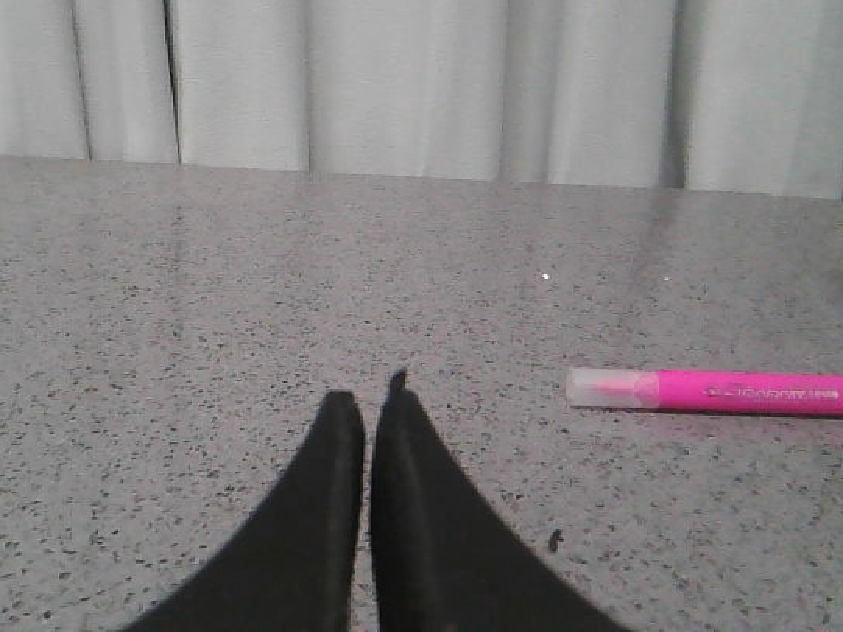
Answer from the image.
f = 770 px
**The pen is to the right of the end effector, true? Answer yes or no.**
Yes

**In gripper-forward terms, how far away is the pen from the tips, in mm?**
171

